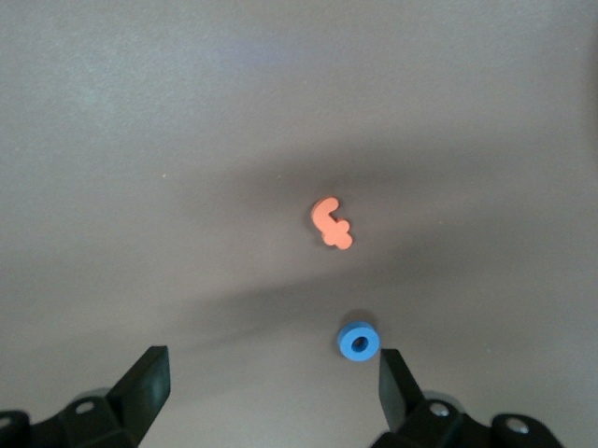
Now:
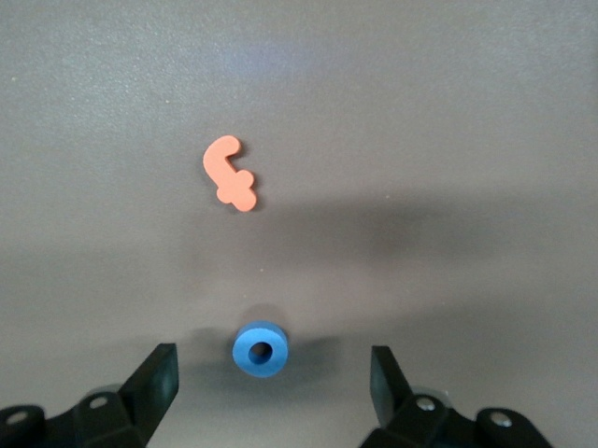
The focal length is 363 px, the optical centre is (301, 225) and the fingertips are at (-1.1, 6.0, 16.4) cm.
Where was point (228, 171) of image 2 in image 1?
[331, 222]
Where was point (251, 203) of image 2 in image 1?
[349, 243]
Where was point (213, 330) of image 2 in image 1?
[320, 327]
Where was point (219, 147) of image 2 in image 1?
[324, 207]
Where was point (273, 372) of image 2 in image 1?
[368, 357]
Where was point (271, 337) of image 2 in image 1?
[367, 332]
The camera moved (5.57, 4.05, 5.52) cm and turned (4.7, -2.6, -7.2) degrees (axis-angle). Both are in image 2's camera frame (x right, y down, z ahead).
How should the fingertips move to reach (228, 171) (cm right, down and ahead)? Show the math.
Same point in image 1: (331, 222)
Lens distortion: small
Corrected for the turn = (331, 222) rotated by (-4.7, 2.6, 7.2) degrees = (346, 257)
Shift in x = 346 - 228 = 118 px
Pixels from centre = 346 - 301 = 45 px
Depth = (focal length * move right - pixels from centre * move ahead) / shift = (363 * 5.57 - 45 * 5.52) / 118 = (2021.91 - 248.4) / 118 = 1773.51 / 118 = 15.0 cm
Right of the camera = (x - centre x) * depth / focal length = (228 - 301) * 15.0 / 363 = -3.0 cm
Down from the camera = (y - centre y) * depth / focal length = (171 - 225) * 15.0 / 363 = -2.2 cm
From the fingertips = (right, down, depth) - fingertips = (-3.0, -2.2, 15.0) - (-1.1, 6.0, 16.4) = (-1.9, -8.2, -1.4) cm
Between the fingers? no
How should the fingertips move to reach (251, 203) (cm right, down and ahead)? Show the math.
Same point in image 1: (349, 243)
Lens distortion: small
Corrected for the turn = (349, 243) rotated by (-4.7, 2.6, 7.2) degrees = (362, 280)
Shift in x = 362 - 251 = 111 px
Pixels from centre = 362 - 301 = 61 px
Depth = (focal length * move right - pixels from centre * move ahead) / shift = (363 * 5.57 - 61 * 5.52) / 111 = (2021.91 - 336.72) / 111 = 1685.19 / 111 = 15.2 cm
Right of the camera = (x - centre x) * depth / focal length = (251 - 301) * 15.2 / 363 = -2.1 cm
Down from the camera = (y - centre y) * depth / focal length = (203 - 225) * 15.2 / 363 = -0.9 cm
From the fingertips = (right, down, depth) - fingertips = (-2.1, -0.9, 15.2) - (-1.1, 6.0, 16.4) = (-1.0, -6.9, -1.2) cm
Between the fingers? no
